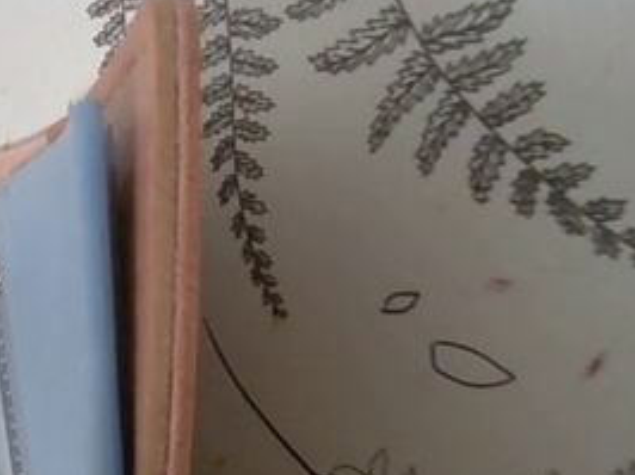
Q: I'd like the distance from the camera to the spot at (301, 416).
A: That's 4.2 in.
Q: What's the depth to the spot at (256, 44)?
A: 4.2 in.
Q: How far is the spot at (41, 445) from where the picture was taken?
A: Somewhere near 4.4 in.
